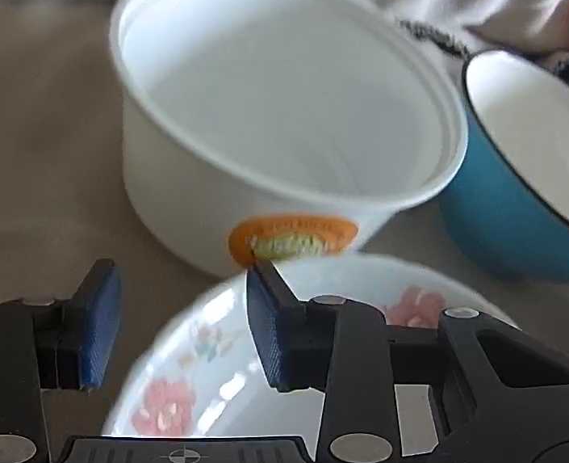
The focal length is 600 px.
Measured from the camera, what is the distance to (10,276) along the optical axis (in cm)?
21.4

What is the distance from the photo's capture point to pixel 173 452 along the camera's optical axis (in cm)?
6.5

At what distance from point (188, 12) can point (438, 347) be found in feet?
0.647

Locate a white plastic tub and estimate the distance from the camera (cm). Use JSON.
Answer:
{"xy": [278, 120], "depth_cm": 28.3}

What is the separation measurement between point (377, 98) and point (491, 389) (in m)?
0.207

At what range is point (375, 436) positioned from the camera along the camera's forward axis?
7.0 cm

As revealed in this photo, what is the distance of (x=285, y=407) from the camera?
0.220 m

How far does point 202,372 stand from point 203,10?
6.06 inches

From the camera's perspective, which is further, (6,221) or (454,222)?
(454,222)

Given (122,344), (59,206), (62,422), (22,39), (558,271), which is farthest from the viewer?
(22,39)

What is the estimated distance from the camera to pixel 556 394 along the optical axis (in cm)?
7.5

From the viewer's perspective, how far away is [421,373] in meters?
0.100

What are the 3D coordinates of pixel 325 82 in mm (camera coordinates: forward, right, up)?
(277, 20, 69)

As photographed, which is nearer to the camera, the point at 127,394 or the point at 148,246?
the point at 127,394

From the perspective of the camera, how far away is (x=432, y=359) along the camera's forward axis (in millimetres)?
99

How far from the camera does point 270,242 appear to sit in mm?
210

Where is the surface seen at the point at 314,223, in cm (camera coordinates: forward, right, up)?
(20.1, 1.0, 0.3)

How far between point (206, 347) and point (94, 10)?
0.755 feet

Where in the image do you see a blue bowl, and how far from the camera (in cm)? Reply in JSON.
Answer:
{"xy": [552, 177], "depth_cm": 33.8}
